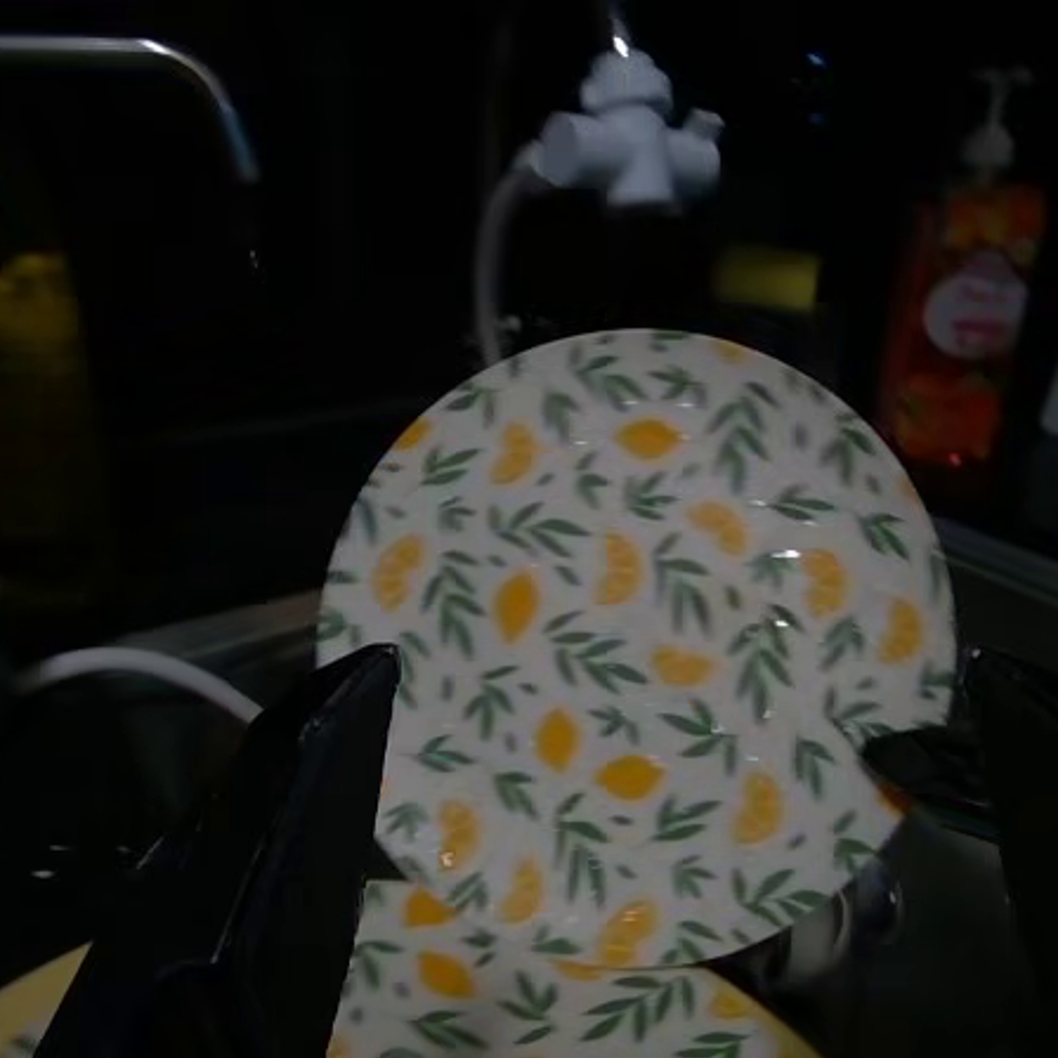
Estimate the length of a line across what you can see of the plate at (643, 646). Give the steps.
Physical size ≈ 18.0 cm
Edges: (545, 346), (742, 945)
Size in pixels = √((742 - 545)² + (945 - 346)²) = 631 px
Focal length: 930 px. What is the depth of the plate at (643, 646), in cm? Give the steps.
Distance = focal length · physical size / size in pixels = 930 · 18.0 / 631 = 26.5 cm
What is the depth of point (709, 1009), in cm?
22.8
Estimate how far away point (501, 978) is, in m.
0.231
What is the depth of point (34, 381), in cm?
39.8
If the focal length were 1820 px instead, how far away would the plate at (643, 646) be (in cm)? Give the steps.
Distance = focal length · physical size / size in pixels = 1820 · 18.0 / 631 = 51.9 cm
